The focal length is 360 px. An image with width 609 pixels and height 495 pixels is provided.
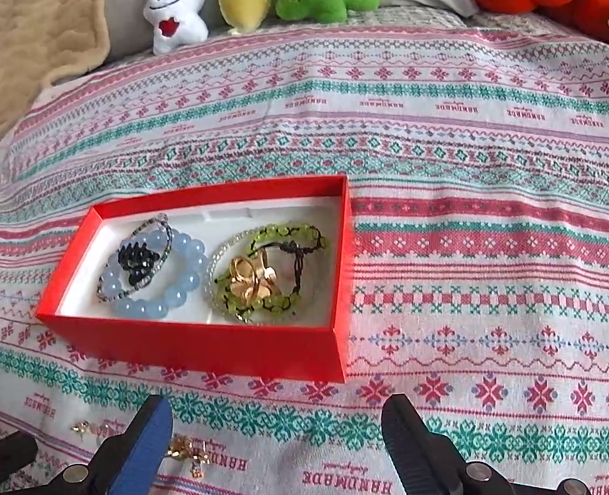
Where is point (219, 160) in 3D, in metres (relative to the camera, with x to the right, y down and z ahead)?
(-0.071, -0.076, 0.297)

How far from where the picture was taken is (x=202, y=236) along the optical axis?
213mm

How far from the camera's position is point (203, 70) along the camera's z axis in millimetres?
410

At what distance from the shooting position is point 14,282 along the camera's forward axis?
25.9 cm

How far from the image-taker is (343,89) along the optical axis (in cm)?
33.8

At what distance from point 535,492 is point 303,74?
0.387 m

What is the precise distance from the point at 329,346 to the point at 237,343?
0.041 m

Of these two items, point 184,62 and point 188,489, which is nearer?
point 188,489

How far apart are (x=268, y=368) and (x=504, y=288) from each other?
0.142 m

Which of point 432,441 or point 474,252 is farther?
point 474,252

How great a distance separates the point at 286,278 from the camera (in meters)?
0.179

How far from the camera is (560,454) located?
120 mm

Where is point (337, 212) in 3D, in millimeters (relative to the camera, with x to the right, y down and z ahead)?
(18, -19, 195)

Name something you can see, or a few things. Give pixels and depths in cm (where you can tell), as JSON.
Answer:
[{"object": "gold earring", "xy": [188, 451], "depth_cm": 15.9}, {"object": "beige blanket", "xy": [16, 47]}]

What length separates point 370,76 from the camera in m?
0.343

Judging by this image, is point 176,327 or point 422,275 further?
point 422,275

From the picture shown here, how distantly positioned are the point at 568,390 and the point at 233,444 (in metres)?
0.176

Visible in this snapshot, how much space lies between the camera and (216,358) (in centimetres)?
17.4
